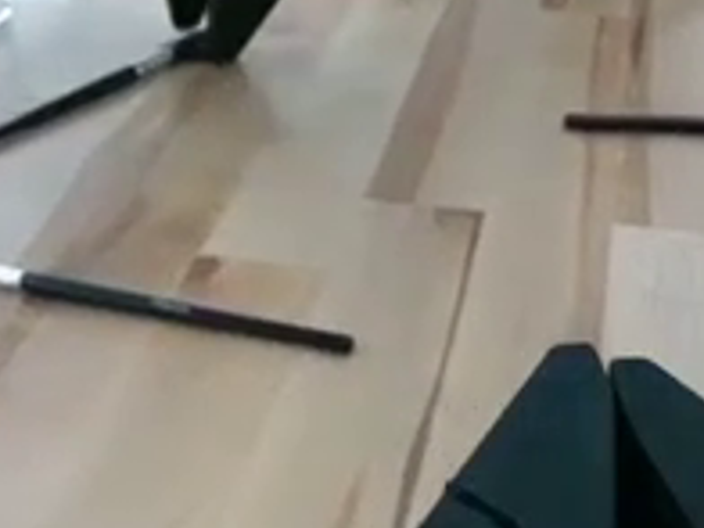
> So how much further back is the point at (554, 145) than the point at (152, 375), then (metres)? Leave out the unit.
0.101
> Range to the point at (271, 123) (metres)? Leave out the unit.
0.456
> Estimate the true distance between the point at (554, 145) and the point at (152, 375). I need it in metres. Leave out the unit.
0.183
> How far does the point at (26, 475) lie from the point of view of this shot (metres)? Leave out the unit.
0.306
> Could you tell me how far apart the point at (443, 310) and the point at (457, 102) really are (metres)? Leave out the unit.
0.138
> At what distance from the camera does the point at (443, 310) appear (metres)? Leave out the unit.
0.356
> Is it the point at (457, 102) or the point at (59, 12) that's closer to the camera?
point at (457, 102)
